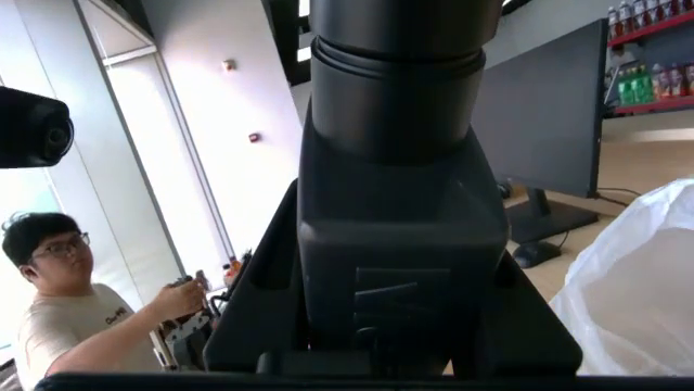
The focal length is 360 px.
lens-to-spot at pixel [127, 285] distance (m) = 1.8
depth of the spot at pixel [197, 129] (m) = 3.1
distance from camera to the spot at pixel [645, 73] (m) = 2.1
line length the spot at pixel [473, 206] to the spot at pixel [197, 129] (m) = 3.3
